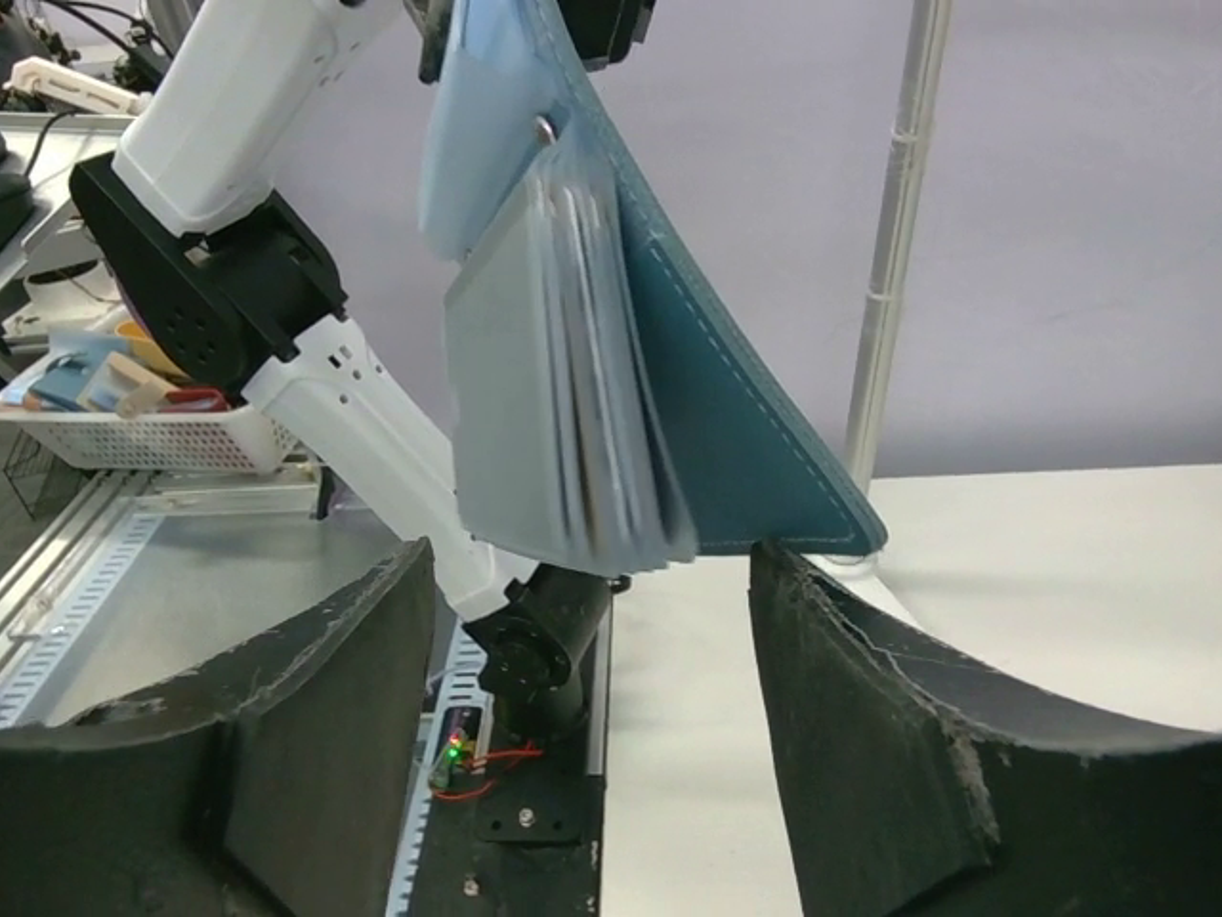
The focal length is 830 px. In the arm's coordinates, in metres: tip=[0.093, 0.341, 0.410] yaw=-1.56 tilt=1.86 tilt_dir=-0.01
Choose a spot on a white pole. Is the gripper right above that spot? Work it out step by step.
White pole: pixel (915, 157)
Spot straight below the gripper: (590, 554)
Error right in the image ≈ 0.184 m
Error up in the image ≈ 0.386 m
Image right, in the arm's axes = (cos(yaw), sin(yaw)) = (cos(-1.56), sin(-1.56)) = (0.011, -1.000)
Image up, in the arm's axes = (-sin(yaw), cos(yaw)) = (1.000, 0.011)
Move = error right × image right + error up × image up = 0.184 × (0.011, -1.000) + 0.386 × (1.000, 0.011) = (0.388, -0.180) m
New position = tip + move = (0.093, 0.341) + (0.388, -0.180) = (0.481, 0.161) m
Length of the move = √(0.388² + (-0.180)²) = 0.428 m
Lined up (within 0.02 m)? 0.428 ≥ 0.02, so no
